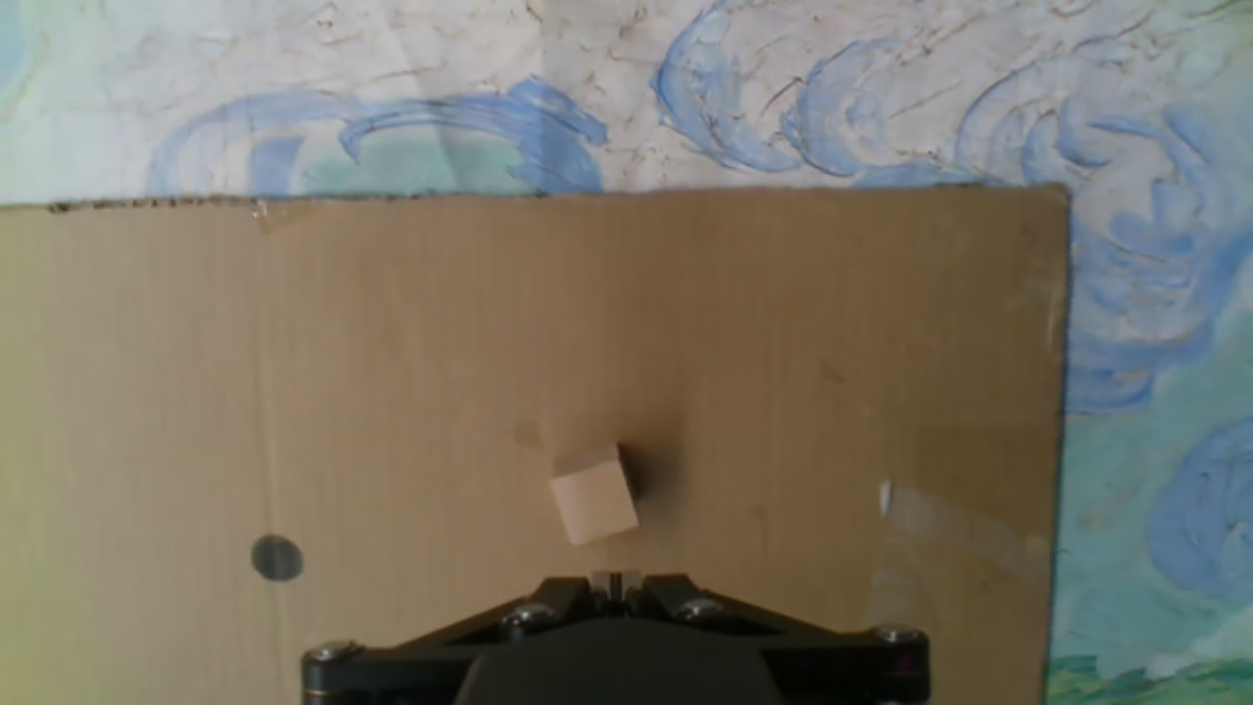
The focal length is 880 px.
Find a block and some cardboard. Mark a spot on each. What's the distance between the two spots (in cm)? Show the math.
Block: pixel (590, 478), depth ≈ 36.5 cm
Cardboard: pixel (316, 373), depth ≈ 38.1 cm
Offset in the image plane ≈ 12.6 cm
Depth offset = 38.1 − 36.5 = 1.6 cm
Straight-line distance = √(offset in the image plane² + depth offset²) = √(12.6² + 1.6²) = 12.7 cm
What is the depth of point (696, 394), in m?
0.390
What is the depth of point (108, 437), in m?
0.381
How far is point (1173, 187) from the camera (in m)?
0.394
